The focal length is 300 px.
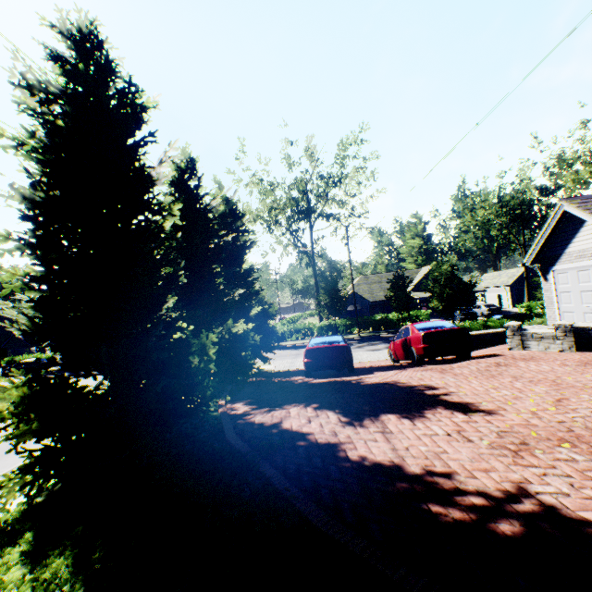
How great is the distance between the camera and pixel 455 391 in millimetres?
6770

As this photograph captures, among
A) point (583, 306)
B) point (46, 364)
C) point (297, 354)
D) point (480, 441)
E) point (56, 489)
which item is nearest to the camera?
point (480, 441)

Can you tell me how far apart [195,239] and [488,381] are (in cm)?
1150

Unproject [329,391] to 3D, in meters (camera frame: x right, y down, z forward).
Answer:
(0.94, 2.66, 8.22)

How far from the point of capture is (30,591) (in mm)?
3260

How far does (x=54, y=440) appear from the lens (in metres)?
5.65

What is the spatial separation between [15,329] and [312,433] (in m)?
6.63

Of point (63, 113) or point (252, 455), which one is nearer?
point (252, 455)

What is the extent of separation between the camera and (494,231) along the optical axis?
128 feet

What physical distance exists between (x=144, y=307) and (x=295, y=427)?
4.36 meters

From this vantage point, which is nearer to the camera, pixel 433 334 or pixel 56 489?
pixel 56 489

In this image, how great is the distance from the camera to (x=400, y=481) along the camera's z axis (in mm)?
3775

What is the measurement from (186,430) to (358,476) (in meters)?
3.76

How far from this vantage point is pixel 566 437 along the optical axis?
14.1 feet

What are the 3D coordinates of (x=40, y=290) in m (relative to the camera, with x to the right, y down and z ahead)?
(-5.17, -0.10, 5.98)

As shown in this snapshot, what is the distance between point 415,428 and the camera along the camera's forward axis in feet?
17.0

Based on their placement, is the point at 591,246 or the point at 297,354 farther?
the point at 297,354

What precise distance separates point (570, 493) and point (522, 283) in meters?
49.7

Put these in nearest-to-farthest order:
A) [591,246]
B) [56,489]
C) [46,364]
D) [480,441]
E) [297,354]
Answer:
[480,441]
[56,489]
[591,246]
[297,354]
[46,364]

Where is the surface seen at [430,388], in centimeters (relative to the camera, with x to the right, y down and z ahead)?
(329, 225, 724)

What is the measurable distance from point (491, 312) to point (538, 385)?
32.6 m

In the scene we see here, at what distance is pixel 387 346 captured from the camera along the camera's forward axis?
23.6 metres

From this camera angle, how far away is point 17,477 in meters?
6.16
